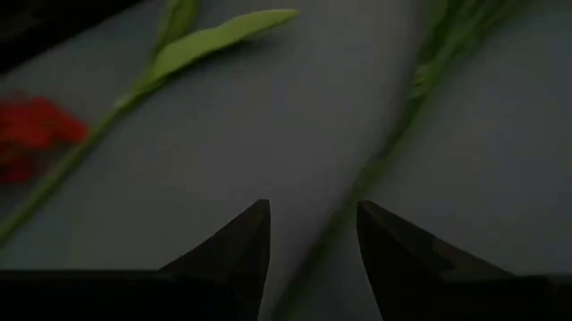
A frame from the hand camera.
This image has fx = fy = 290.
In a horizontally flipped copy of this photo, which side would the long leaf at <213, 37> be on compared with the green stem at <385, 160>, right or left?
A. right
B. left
A.
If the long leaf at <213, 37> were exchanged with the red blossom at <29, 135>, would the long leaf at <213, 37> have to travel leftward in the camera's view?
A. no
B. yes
B.
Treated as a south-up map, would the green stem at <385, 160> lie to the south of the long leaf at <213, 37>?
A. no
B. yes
A.
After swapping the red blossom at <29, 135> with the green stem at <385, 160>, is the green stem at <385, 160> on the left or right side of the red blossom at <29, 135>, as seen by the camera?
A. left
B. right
A.
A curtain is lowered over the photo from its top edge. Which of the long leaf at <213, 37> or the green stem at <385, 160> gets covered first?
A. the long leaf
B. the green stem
A.
